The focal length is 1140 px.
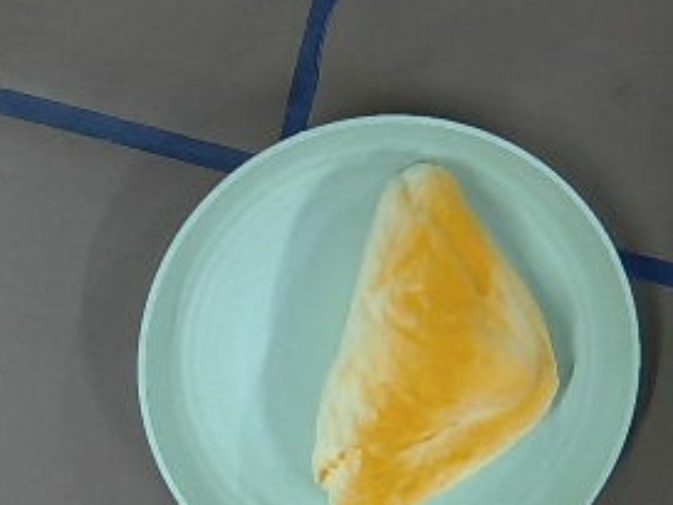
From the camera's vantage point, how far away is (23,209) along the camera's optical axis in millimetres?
457

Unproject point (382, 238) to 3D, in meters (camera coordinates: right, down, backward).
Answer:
(0.018, -0.005, -0.444)

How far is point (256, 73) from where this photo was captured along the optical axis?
1.510 ft

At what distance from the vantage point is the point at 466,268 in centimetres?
43.7

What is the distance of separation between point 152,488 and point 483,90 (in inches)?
8.43

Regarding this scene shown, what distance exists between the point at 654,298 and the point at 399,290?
120 millimetres

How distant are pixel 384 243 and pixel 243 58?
0.09 meters

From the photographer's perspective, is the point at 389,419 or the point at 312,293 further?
the point at 312,293

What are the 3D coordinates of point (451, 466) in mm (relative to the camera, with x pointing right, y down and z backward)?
(45, 85, -450)

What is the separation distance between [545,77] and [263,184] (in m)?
0.12

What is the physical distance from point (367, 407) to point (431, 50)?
14.5 centimetres

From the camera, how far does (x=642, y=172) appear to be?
47.8 centimetres

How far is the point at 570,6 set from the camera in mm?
469

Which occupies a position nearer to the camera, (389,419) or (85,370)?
(389,419)

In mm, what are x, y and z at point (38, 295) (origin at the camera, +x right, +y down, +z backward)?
(-121, 18, -461)

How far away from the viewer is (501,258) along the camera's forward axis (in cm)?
45.5

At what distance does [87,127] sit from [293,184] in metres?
0.09

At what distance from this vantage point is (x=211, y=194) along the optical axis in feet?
1.44

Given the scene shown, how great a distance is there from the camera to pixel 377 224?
45.2 cm

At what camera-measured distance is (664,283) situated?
48.4 cm
